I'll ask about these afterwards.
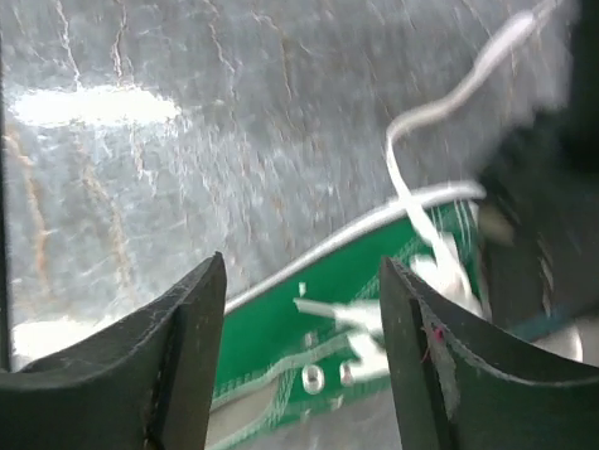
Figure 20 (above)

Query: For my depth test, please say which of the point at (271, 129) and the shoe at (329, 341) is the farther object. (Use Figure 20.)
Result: the point at (271, 129)
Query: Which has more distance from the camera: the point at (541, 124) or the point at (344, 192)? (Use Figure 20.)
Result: the point at (344, 192)
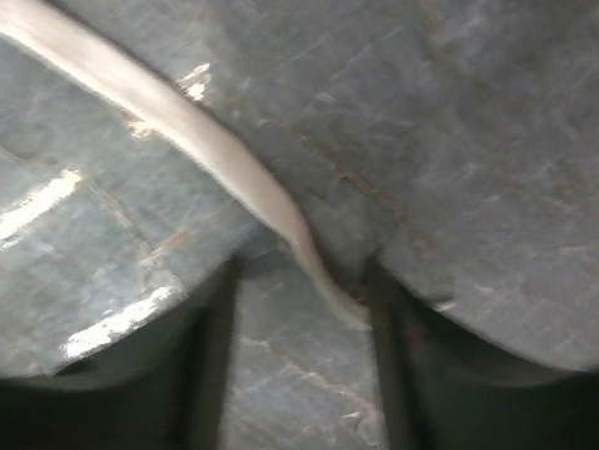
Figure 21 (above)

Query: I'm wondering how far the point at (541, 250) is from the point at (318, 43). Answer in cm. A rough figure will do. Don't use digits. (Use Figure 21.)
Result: nine centimetres
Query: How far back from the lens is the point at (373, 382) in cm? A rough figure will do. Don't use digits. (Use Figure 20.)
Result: twenty-four centimetres
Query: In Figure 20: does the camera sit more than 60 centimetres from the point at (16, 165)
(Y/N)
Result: N
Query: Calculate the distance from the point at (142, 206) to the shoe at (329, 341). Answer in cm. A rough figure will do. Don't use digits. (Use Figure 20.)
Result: thirteen centimetres
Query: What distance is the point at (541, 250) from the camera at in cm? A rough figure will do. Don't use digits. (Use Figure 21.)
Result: fourteen centimetres
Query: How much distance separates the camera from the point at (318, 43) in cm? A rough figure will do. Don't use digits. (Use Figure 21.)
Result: eleven centimetres
